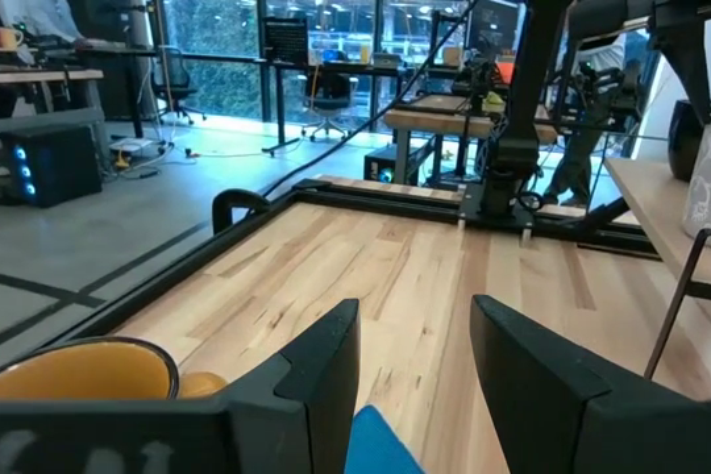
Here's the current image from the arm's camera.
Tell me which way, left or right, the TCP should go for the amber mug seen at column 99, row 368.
left
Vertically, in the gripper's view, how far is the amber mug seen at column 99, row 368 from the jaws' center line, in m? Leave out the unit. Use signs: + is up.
-0.112
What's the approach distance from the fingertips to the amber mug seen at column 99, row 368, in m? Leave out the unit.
0.128
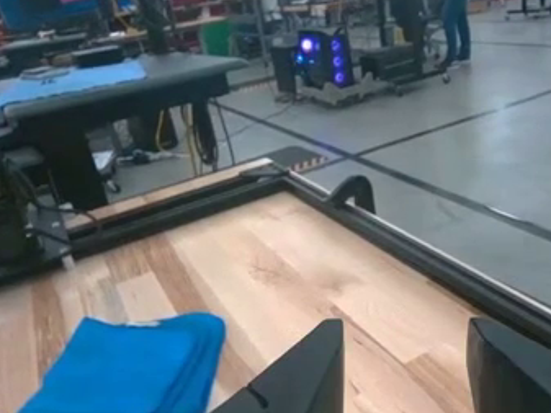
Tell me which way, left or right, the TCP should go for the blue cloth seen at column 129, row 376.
left
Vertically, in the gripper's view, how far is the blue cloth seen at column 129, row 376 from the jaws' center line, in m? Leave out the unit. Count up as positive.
-0.200
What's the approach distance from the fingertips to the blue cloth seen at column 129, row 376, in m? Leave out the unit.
0.277
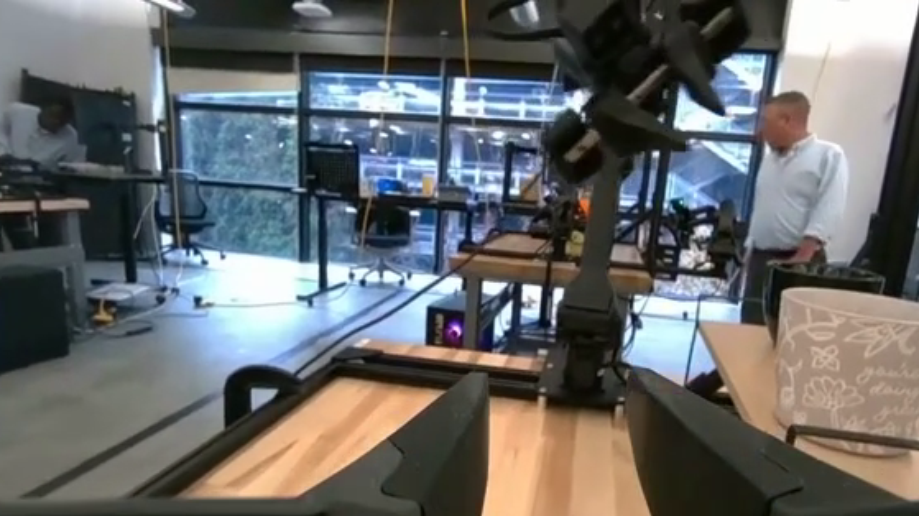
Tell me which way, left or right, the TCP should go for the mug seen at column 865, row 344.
right
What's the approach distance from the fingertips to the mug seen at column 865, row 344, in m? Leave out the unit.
0.201
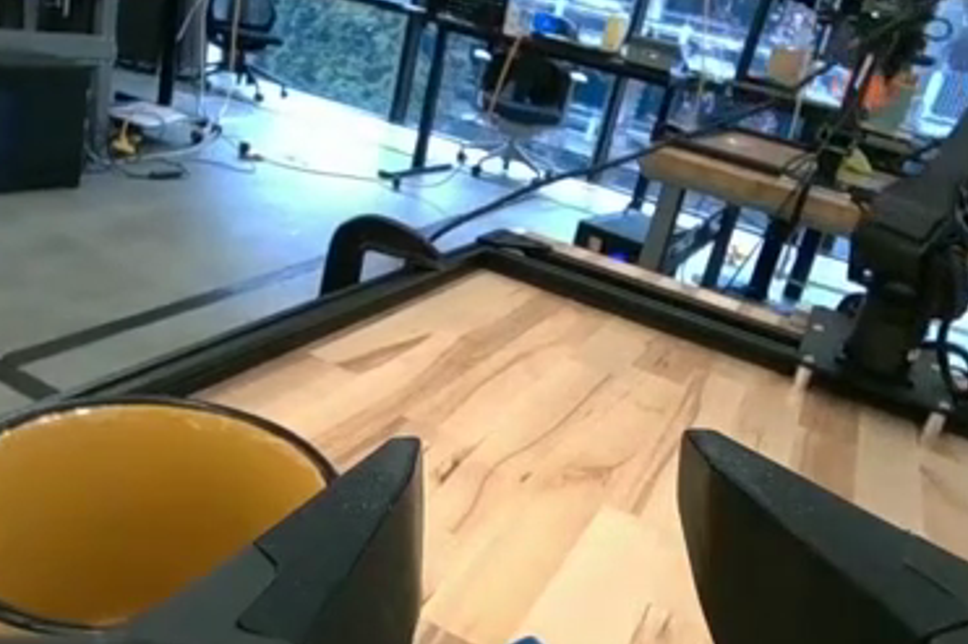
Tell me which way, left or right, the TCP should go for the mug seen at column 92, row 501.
left
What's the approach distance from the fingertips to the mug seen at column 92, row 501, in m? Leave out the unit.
0.140
